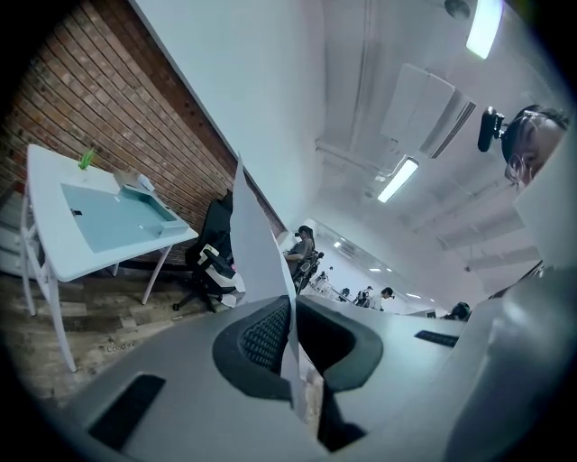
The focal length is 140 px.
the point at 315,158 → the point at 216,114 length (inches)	83.5
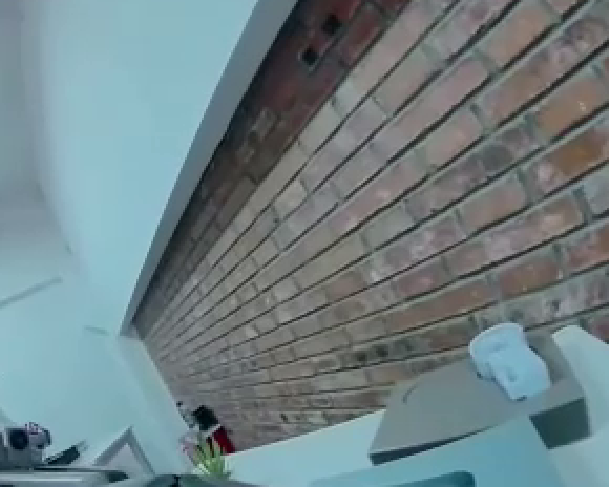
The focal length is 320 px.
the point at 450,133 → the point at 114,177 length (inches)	42.5
